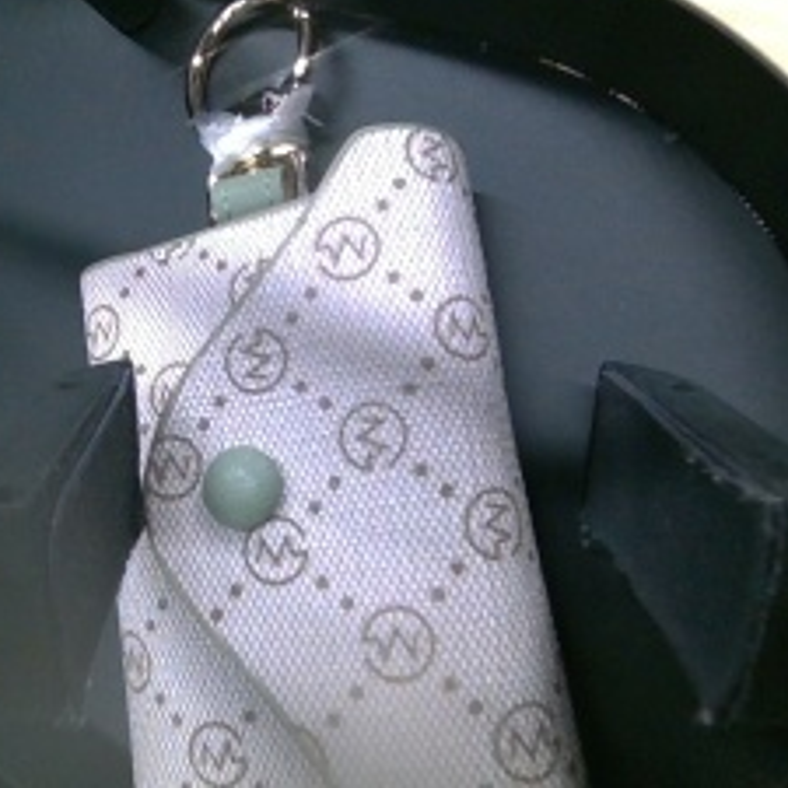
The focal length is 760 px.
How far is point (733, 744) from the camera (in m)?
0.08
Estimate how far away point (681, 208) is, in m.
0.11
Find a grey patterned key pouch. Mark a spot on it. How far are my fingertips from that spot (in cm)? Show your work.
Where the fingertips would meet: at (356, 411), depth ≈ 11.2 cm
Grey patterned key pouch: at (341, 660), depth ≈ 9.1 cm
Ahead = object depth - fingertip depth = 9.1 - 11.2 = -2.1 cm
Right of the fingertips ≈ -0.3 cm
Down from the fingertips ≈ 2.9 cm
Straight-line distance = √(ahead² + right² + down²) = √((-2.1)² + (-0.3)² + 2.9²) = 3.6 cm
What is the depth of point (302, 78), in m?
0.13
